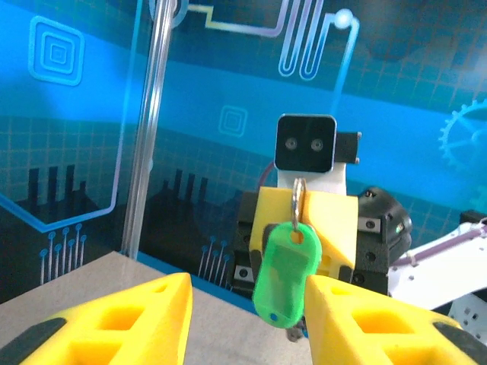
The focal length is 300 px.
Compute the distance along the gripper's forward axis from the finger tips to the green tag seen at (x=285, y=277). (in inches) 1.0 inches.
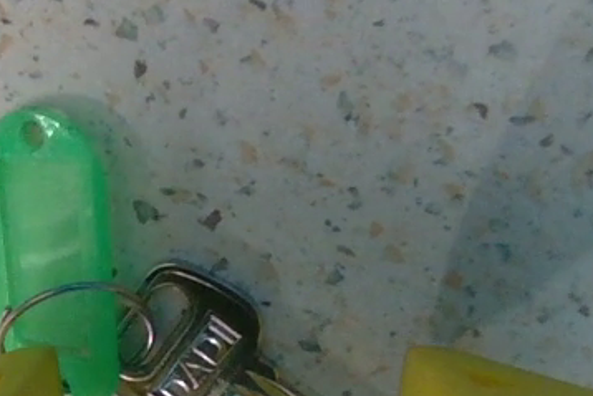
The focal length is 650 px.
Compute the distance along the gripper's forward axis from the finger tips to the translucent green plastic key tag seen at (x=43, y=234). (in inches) 0.4 inches.
